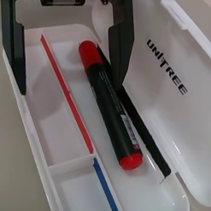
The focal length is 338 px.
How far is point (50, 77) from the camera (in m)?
0.29
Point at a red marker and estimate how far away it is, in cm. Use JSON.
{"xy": [108, 104], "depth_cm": 26.8}
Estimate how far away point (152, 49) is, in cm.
25.6
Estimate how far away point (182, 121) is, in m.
0.23
